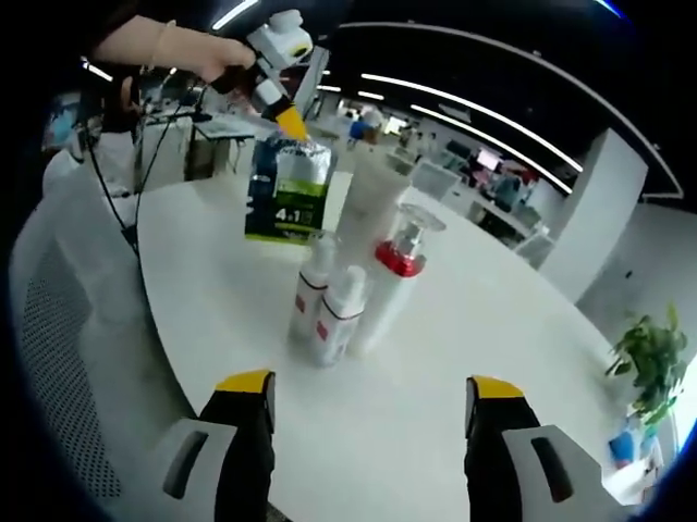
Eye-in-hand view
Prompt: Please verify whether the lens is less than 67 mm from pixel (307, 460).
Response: No.

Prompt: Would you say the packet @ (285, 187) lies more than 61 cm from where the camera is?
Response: No.

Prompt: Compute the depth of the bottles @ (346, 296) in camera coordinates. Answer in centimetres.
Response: 17.0

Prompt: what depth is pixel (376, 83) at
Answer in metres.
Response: 3.890

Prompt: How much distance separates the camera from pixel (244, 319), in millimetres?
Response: 230

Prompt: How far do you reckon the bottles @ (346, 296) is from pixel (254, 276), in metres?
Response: 0.177

